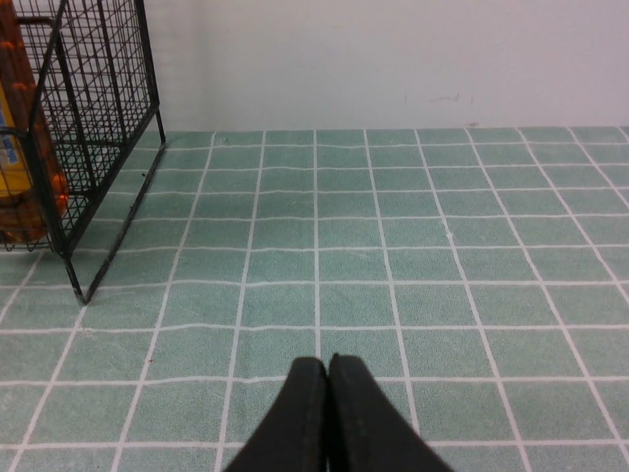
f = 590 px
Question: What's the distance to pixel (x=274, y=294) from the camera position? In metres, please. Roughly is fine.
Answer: Roughly 0.39 m.

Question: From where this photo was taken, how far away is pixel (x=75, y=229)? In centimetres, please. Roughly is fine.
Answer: I'd estimate 36 cm.

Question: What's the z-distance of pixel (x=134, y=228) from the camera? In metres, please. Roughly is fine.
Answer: Pixel (x=134, y=228) sits about 0.45 m away.

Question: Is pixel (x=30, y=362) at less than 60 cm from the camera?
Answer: yes

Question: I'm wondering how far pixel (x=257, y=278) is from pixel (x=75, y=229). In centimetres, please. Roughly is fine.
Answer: The distance is about 12 cm.

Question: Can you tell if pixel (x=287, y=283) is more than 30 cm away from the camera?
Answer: yes

